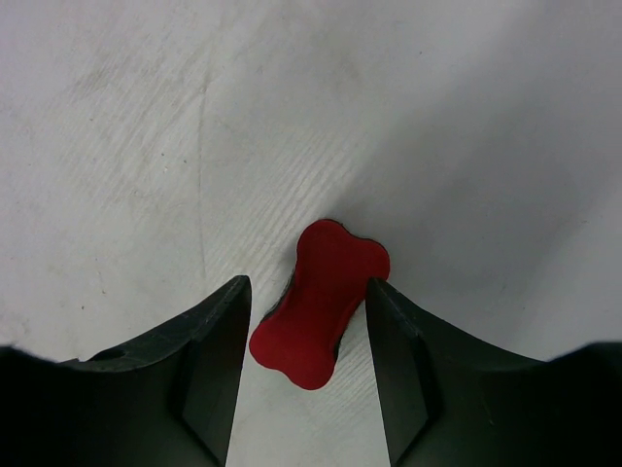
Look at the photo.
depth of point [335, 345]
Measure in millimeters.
163 mm.
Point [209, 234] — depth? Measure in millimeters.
184 mm.
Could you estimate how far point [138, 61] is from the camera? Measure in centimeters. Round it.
18 cm.
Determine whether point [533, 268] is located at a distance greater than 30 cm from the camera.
No.
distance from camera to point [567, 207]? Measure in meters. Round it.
0.15 m.
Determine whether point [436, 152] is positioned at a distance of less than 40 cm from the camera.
Yes.
